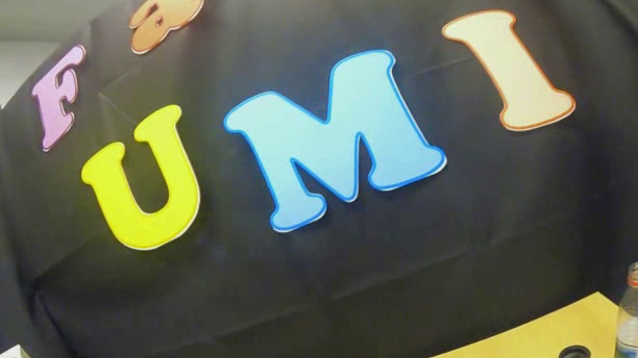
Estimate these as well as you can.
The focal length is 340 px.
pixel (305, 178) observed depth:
60.7 centimeters.
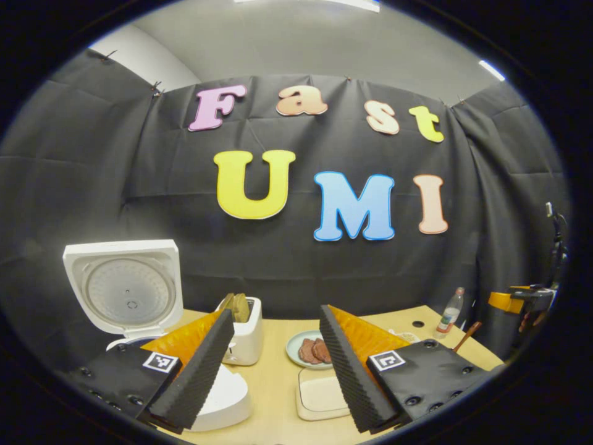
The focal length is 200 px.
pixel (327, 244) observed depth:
81.1 centimeters.
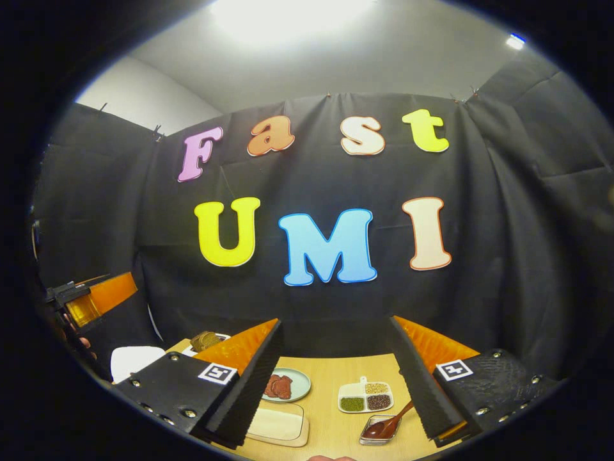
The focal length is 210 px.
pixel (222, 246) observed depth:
79.8 centimeters.
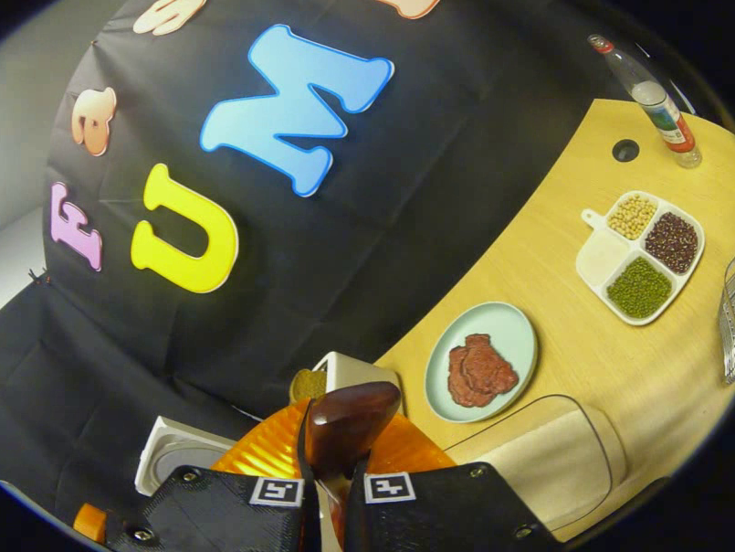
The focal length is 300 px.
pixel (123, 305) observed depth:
65.3 centimeters.
